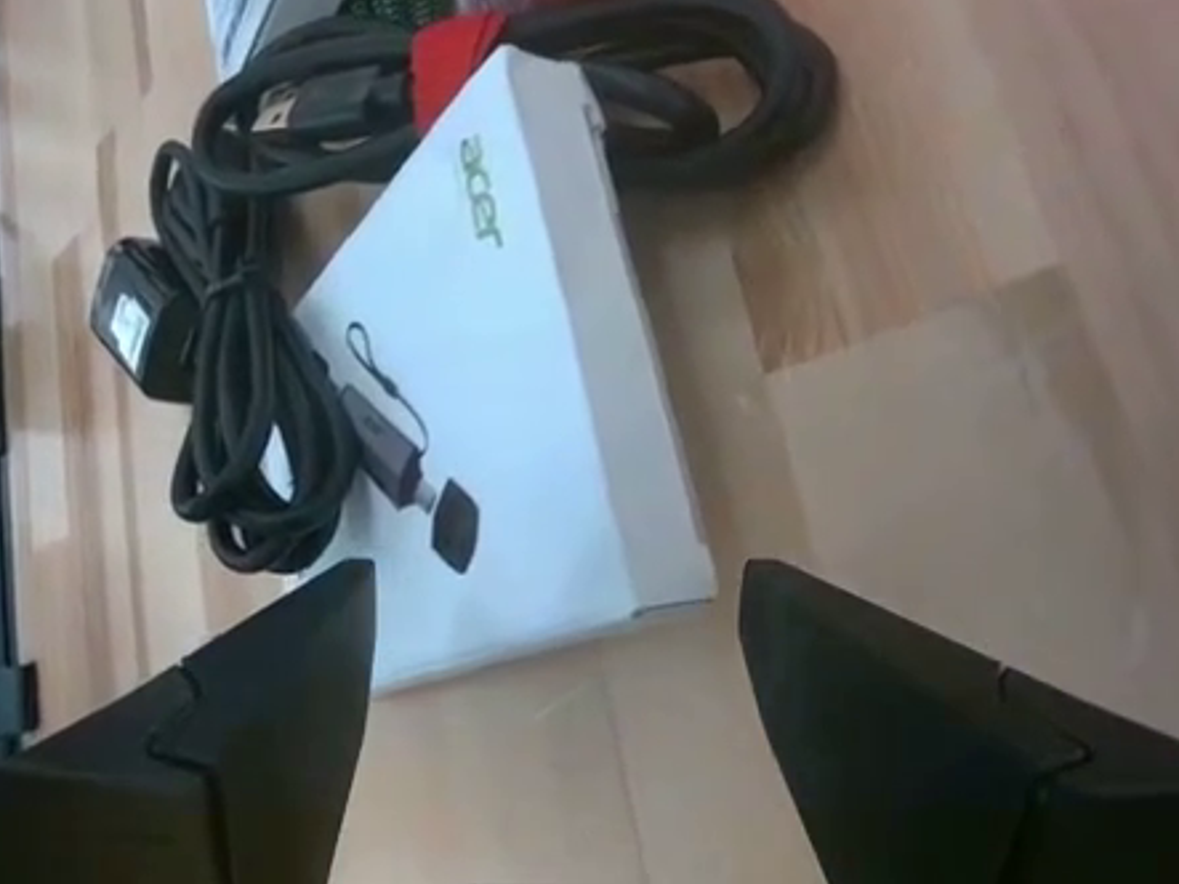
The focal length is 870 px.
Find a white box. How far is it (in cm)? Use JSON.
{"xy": [480, 275], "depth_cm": 12.9}
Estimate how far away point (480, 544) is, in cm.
13.1
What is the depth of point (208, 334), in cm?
17.7
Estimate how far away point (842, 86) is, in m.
0.138
